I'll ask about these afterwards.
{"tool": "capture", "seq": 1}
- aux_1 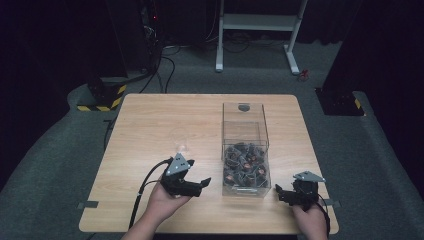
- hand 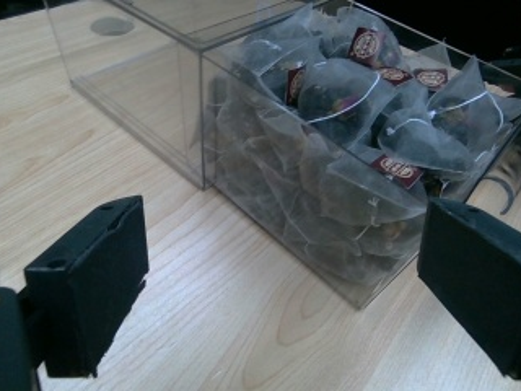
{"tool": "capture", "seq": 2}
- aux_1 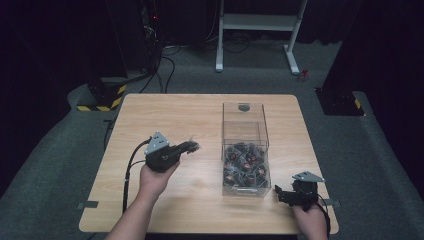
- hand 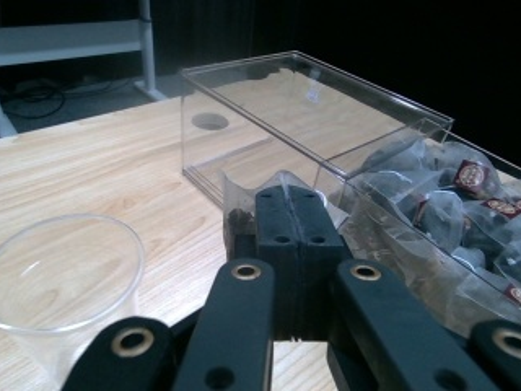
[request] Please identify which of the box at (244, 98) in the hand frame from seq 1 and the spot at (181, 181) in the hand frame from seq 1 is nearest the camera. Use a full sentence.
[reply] When the box at (244, 98) in the hand frame from seq 1 and the spot at (181, 181) in the hand frame from seq 1 are compared by distance to the camera, the closer is the box at (244, 98) in the hand frame from seq 1.
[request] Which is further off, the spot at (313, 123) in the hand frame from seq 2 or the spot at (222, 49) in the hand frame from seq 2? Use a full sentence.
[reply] In terms of distance to the camera, between the spot at (313, 123) in the hand frame from seq 2 and the spot at (222, 49) in the hand frame from seq 2 the larger belongs to the spot at (222, 49) in the hand frame from seq 2.
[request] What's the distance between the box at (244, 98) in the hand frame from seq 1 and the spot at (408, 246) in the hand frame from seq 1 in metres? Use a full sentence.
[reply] Between the box at (244, 98) in the hand frame from seq 1 and the spot at (408, 246) in the hand frame from seq 1, the distance is 0.114 m.
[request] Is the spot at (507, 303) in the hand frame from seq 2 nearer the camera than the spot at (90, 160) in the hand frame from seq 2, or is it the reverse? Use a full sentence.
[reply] The nearer to the camera, of the spot at (507, 303) in the hand frame from seq 2 and the spot at (90, 160) in the hand frame from seq 2, is the spot at (507, 303) in the hand frame from seq 2.
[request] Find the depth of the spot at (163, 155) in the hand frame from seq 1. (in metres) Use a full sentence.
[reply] Measured from the camera, the spot at (163, 155) in the hand frame from seq 1 is 0.275 m away.
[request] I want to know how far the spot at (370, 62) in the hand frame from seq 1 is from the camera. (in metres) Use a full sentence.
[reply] The depth of the spot at (370, 62) in the hand frame from seq 1 is 0.224 m.
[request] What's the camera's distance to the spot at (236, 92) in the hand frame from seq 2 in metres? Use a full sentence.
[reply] The spot at (236, 92) in the hand frame from seq 2 sits 0.366 m from the camera.
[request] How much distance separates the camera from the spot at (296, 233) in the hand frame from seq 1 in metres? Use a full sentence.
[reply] The spot at (296, 233) in the hand frame from seq 1 sits 0.217 m from the camera.
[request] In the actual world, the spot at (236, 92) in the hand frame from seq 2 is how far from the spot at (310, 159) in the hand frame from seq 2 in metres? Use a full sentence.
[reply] The Euclidean distance from the spot at (236, 92) in the hand frame from seq 2 to the spot at (310, 159) in the hand frame from seq 2 measures 0.167 m.
